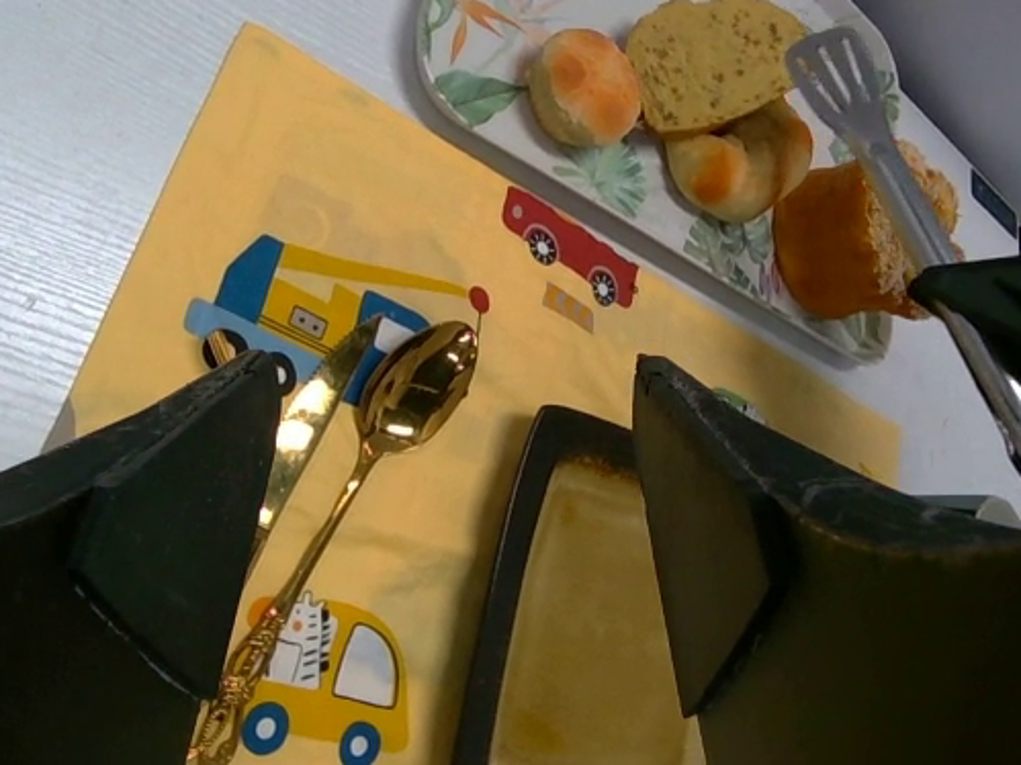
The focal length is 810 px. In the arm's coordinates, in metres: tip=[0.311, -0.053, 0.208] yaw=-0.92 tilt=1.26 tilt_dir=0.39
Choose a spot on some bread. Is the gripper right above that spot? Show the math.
Bread: at (582, 74)
Spot straight below the gripper: (141, 437)
Gap right in the picture ≈ 0.184 m
Gap up in the picture ≈ 0.193 m
Picture right, in the arm's axes = (cos(yaw), sin(yaw)) = (cos(-0.92), sin(-0.92)) = (0.606, -0.796)
Picture up, in the arm's axes = (-sin(yaw), cos(yaw)) = (0.796, 0.606)
Move = gap right × picture right + gap up × picture up = 0.184 × (0.606, -0.796) + 0.193 × (0.796, 0.606) = (0.265, -0.030) m
New position = tip + move = (0.311, -0.053) + (0.265, -0.030) = (0.576, -0.083) m
Distance to move = √(0.265² + (-0.030)²) = 0.267 m
Lined up (within 0.02 m)? 0.267 ≥ 0.02, so no
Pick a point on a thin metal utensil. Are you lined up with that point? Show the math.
Thin metal utensil: at (831, 68)
Spot straight below the gripper: (141, 437)
Gap right in the picture ≈ 0.319 m
Gap up in the picture ≈ 0.217 m
Picture right, in the arm's axes = (cos(yaw), sin(yaw)) = (cos(-0.92), sin(-0.92)) = (0.606, -0.796)
Picture up, in the arm's axes = (-sin(yaw), cos(yaw)) = (0.796, 0.606)
Move = gap right × picture right + gap up × picture up = 0.319 × (0.606, -0.796) + 0.217 × (0.796, 0.606) = (0.366, -0.122) m
New position = tip + move = (0.311, -0.053) + (0.366, -0.122) = (0.677, -0.175) m
Distance to move = √(0.366² + (-0.122)²) = 0.386 m
Lined up (within 0.02 m)? 0.386 ≥ 0.02, so no
